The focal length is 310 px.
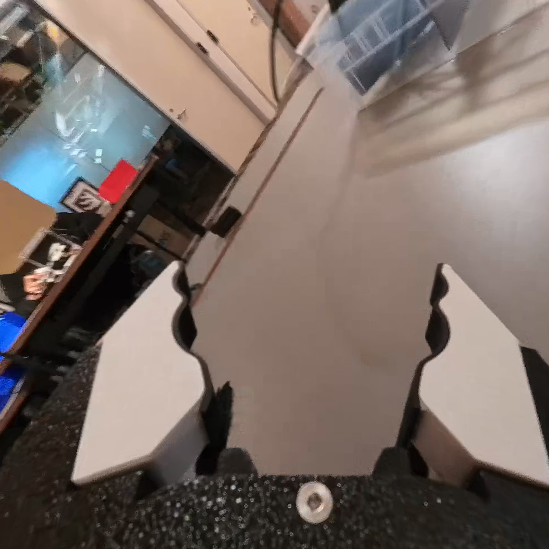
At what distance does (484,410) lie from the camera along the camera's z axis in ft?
0.201

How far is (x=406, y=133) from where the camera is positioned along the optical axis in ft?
0.965

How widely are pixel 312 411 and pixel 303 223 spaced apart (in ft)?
0.717

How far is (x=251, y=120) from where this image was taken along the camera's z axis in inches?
175.97

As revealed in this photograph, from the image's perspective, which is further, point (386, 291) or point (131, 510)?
point (386, 291)

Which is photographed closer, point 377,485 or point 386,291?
point 377,485

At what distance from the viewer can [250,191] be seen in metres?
0.599

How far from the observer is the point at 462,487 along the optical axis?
0.057 m

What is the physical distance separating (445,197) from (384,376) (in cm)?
13.5

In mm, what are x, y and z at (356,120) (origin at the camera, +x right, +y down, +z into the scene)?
(110, -202, 406)

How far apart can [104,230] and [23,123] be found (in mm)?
2635

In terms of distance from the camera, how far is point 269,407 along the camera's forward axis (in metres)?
0.233

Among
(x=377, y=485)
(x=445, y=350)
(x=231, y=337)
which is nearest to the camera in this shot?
(x=377, y=485)

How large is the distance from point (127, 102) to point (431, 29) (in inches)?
165.04

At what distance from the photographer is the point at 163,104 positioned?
152.69 inches

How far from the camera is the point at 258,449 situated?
0.716 ft

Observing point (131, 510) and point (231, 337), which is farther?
point (231, 337)

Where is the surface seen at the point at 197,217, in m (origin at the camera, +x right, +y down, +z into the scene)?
(-0.953, -0.712, 4.162)

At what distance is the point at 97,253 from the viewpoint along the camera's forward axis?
162.6 centimetres

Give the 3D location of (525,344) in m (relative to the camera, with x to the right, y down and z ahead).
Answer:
(0.113, 0.032, 0.124)

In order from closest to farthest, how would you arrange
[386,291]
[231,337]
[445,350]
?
[445,350] < [386,291] < [231,337]

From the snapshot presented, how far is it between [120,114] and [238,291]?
13.360 feet

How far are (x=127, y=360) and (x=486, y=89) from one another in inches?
12.40
